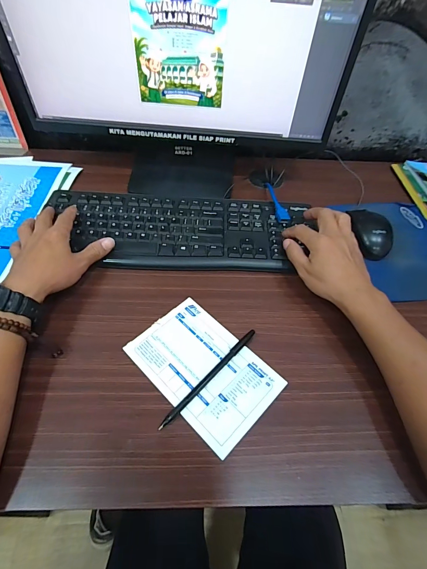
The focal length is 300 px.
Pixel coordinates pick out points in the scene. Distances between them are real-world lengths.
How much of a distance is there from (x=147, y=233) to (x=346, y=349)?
31.8 centimetres

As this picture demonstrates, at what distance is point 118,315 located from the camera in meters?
0.382

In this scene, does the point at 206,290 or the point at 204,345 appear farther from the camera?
the point at 206,290

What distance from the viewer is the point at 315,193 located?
1.836 feet

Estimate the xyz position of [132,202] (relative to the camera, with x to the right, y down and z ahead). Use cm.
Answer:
(-13.4, -13.6, 49.0)

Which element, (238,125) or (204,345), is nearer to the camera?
(204,345)

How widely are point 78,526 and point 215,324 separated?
84.4 cm

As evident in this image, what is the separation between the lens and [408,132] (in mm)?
634

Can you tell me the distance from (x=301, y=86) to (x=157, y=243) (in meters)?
0.321

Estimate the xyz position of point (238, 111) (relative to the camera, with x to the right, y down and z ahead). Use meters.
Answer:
(0.041, -0.278, 0.477)

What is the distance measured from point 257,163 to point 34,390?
0.561 m

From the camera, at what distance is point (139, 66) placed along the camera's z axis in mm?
437

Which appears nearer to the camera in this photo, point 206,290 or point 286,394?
point 286,394

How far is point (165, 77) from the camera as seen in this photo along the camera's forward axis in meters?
0.446

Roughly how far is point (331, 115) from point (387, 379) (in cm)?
40.3

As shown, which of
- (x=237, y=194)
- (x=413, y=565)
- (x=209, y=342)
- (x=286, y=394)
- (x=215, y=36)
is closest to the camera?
(x=286, y=394)

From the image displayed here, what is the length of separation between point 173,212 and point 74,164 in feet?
0.890

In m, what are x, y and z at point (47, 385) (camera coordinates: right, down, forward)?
(-0.180, 0.109, 0.322)

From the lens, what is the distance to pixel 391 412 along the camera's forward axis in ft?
1.045

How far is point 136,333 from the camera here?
0.364m

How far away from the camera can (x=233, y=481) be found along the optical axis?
0.277m

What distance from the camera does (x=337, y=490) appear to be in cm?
27.9

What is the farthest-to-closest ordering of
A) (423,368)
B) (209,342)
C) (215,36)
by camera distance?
(215,36), (209,342), (423,368)
